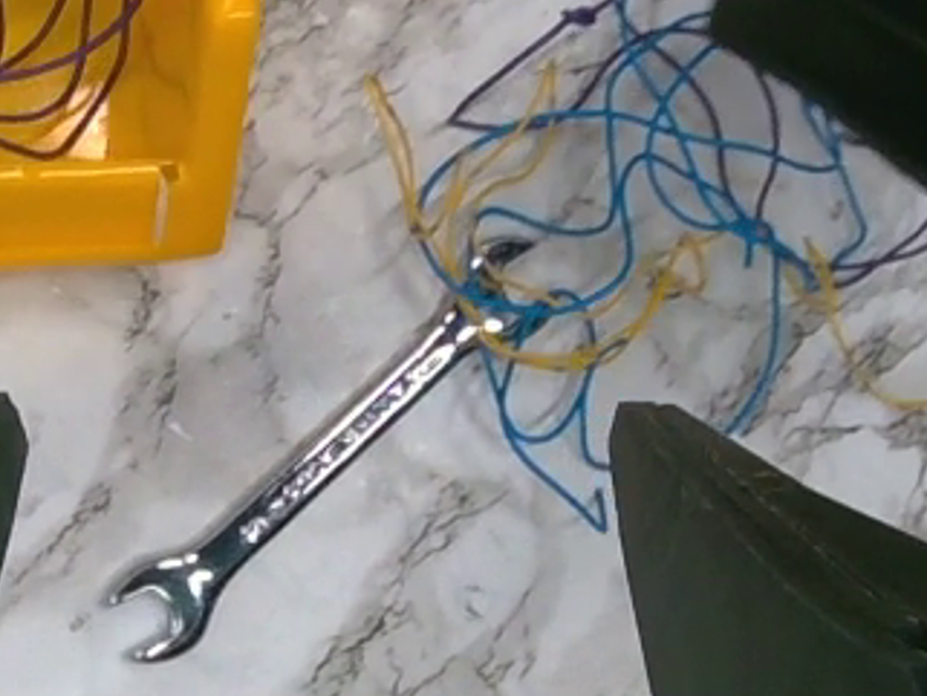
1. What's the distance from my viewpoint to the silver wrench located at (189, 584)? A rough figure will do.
Approximately 28 cm.
